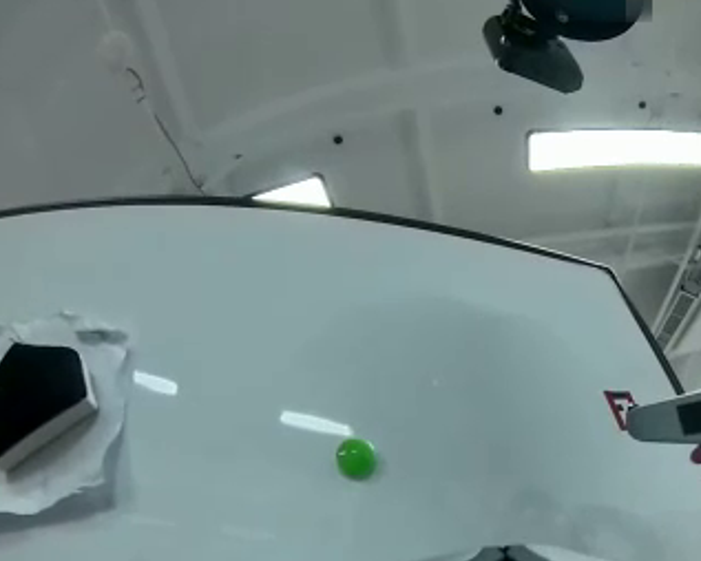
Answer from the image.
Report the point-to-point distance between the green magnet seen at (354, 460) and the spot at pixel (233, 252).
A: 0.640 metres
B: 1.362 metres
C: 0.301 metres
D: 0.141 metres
C

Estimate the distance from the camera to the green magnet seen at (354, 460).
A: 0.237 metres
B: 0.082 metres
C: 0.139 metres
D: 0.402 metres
A

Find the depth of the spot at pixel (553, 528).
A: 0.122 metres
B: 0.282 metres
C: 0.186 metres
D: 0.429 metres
C

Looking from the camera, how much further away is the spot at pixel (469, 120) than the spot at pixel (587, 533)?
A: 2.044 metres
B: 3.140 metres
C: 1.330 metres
A

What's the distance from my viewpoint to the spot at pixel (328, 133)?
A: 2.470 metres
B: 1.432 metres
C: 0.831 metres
A

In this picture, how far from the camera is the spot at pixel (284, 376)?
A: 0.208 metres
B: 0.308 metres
B

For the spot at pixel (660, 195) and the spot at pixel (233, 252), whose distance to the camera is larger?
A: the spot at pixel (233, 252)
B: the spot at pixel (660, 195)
B

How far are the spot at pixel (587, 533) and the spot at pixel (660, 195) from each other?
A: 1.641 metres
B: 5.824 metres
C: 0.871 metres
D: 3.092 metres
D

